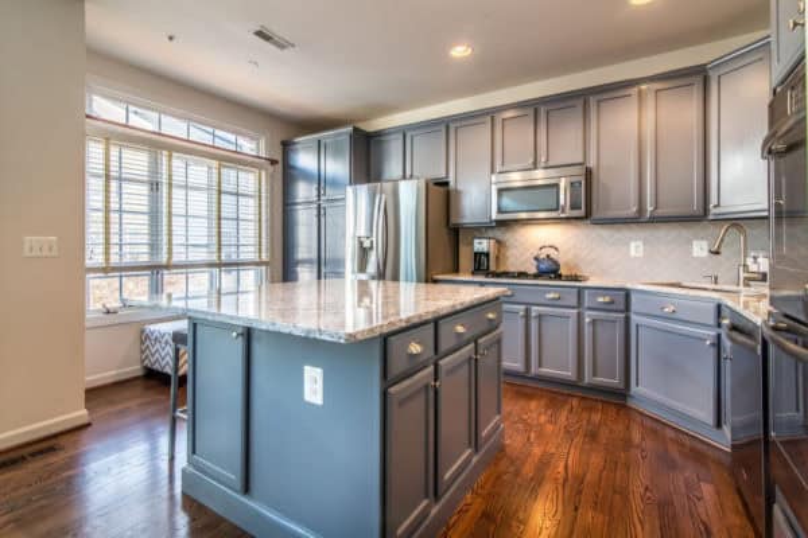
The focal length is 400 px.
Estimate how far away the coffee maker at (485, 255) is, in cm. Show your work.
Edge pixels: (485, 237), (485, 272)
Real size ~ 34.8 cm
Size in the image = 272 - 237 = 35 px
Distance from the camera = focal length * real size / size in the image = 400 * 34.8 / 35 = 397.7 cm
